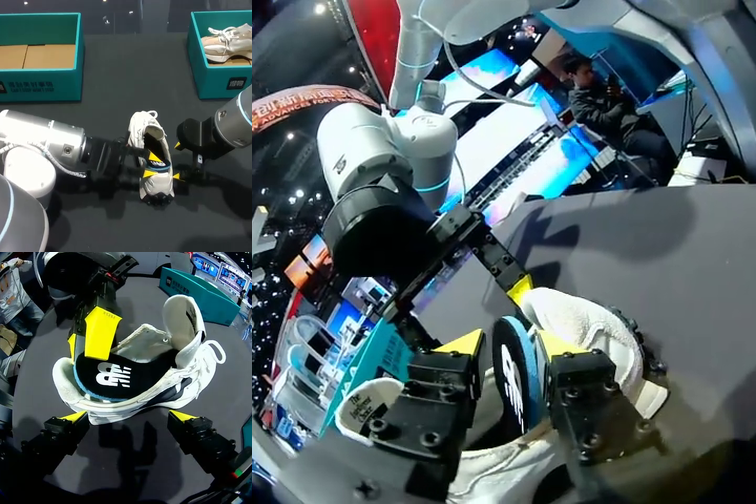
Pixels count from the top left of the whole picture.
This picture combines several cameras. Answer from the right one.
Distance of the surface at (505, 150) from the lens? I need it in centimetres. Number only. 228.9
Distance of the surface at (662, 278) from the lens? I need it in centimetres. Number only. 18.1
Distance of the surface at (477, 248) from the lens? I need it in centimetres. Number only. 17.1
